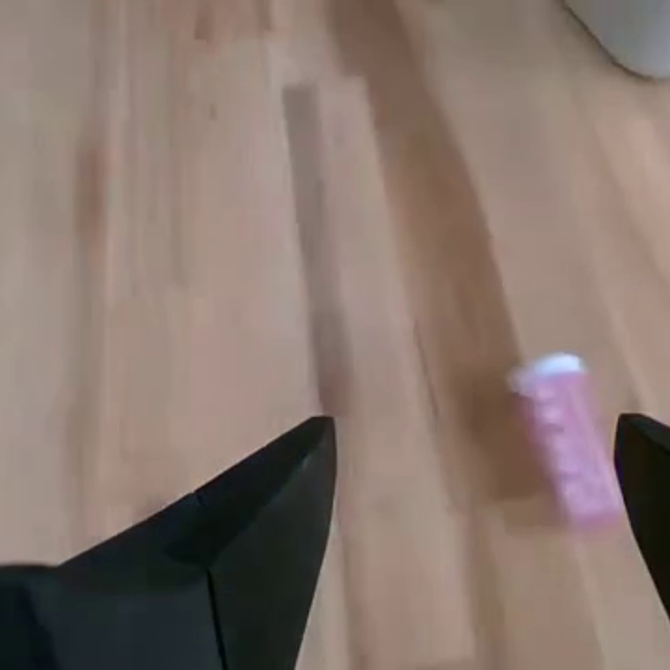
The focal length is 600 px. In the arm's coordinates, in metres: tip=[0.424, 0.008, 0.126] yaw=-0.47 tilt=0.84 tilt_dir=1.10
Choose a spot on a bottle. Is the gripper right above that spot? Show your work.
Bottle: pixel (566, 442)
Going straight down, the gripper lands at: (452, 546)
Error right in the image ≈ 0.047 m
Error up in the image ≈ 0.041 m
Image right, in the arm's axes = (cos(yaw), sin(yaw)) = (cos(-0.47), sin(-0.47)) = (0.892, -0.453)
Image up, in the arm's axes = (-sin(yaw), cos(yaw)) = (0.453, 0.892)
Move = error right × image right + error up × image up = 0.047 × (0.892, -0.453) + 0.041 × (0.453, 0.892) = (0.060, 0.015) m
New position = tip + move = (0.424, 0.008) + (0.060, 0.015) = (0.484, 0.023) m
Distance to move = √(0.060² + 0.015²) = 0.062 m
Lined up (within 0.02 m)? 0.062 ≥ 0.02, so no
